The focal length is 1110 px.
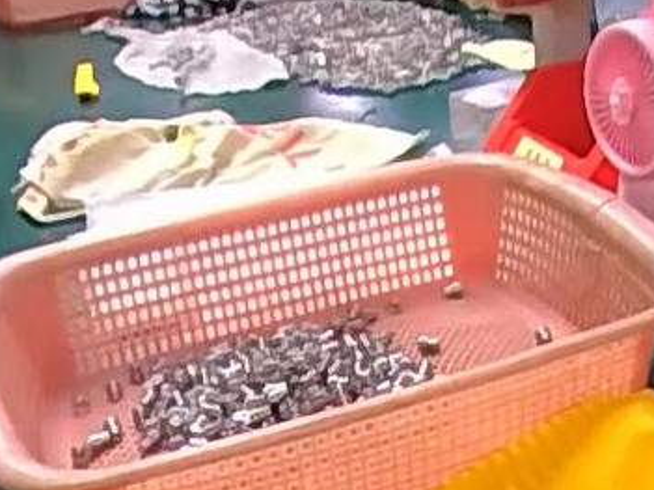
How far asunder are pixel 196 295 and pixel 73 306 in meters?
0.061

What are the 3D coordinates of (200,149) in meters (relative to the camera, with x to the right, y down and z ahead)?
(-0.094, -0.071, 0.860)

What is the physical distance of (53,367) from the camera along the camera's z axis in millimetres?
555

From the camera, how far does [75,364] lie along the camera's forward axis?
22.24 inches

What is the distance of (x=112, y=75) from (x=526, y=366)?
0.929m

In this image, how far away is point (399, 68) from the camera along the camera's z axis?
1049mm

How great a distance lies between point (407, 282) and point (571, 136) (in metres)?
0.176

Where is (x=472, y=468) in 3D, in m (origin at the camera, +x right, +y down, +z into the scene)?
(0.056, 0.086, 0.421)

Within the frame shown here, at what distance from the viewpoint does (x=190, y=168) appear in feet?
2.672

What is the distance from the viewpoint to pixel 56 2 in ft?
4.918

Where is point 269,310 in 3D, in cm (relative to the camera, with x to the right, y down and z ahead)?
(-3.1, 3.5, 59.8)

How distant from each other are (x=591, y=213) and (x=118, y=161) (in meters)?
0.404

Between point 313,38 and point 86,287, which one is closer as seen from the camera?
point 86,287

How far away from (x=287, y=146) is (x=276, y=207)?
295mm

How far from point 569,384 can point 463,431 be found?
0.048 meters

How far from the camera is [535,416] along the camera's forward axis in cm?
43.0

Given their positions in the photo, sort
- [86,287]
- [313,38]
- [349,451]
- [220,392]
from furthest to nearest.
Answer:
[313,38], [86,287], [220,392], [349,451]

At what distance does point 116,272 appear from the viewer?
561 mm

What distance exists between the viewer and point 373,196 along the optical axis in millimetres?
588

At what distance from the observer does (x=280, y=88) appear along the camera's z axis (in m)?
1.097

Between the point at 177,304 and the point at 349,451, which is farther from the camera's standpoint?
the point at 177,304

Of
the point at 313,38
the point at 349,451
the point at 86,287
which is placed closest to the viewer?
the point at 349,451
